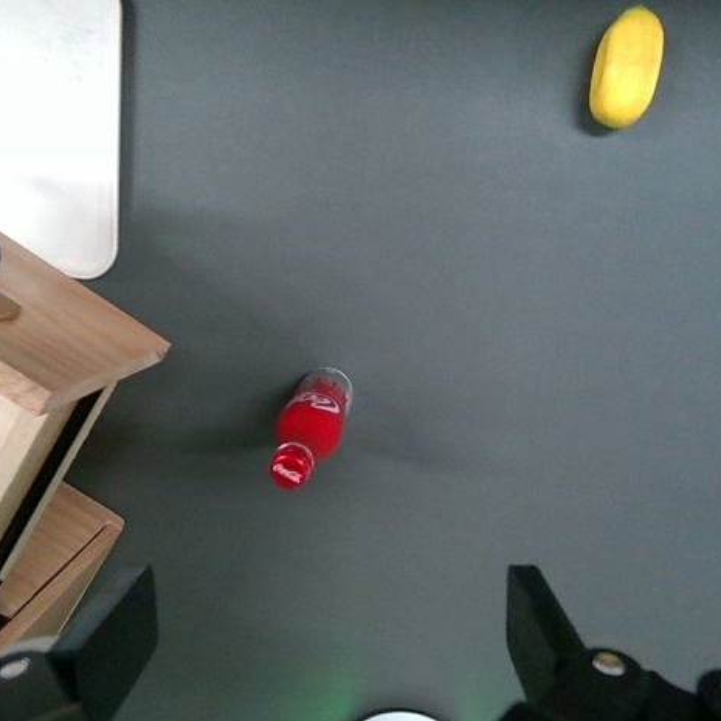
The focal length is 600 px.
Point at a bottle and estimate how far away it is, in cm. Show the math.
Pixel: (312, 419)
Edge pixels: (282, 411), (337, 445)
Span in the image = √((337 − 282)² + (445 − 411)²) = 65 px
Real span ≈ 5.2 cm
Distance = focal length × real span ÷ span in the image = 600 × 5.2 ÷ 65 = 48.0 cm
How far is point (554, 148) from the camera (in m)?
0.527
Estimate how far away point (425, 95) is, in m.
0.521
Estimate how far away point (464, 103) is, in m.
0.521
